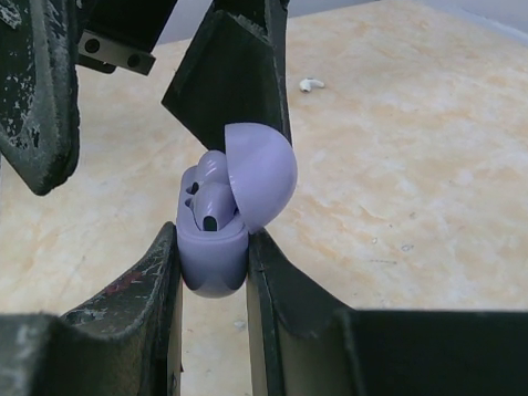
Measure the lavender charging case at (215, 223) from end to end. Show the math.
Real size ~ 4.9 cm
Endpoints: (184, 280), (269, 127)
Size in the image = sqrt((269 - 184)**2 + (280 - 127)**2) = 175 px
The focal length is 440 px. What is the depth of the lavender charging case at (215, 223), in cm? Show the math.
Distance from the camera = focal length * real size / size in the image = 440 * 4.9 / 175 = 12.3 cm
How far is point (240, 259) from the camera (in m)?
0.116
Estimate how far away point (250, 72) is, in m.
0.156
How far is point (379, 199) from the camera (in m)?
0.383
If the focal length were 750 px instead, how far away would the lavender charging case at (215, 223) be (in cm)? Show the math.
Distance from the camera = focal length * real size / size in the image = 750 * 4.9 / 175 = 21.0 cm
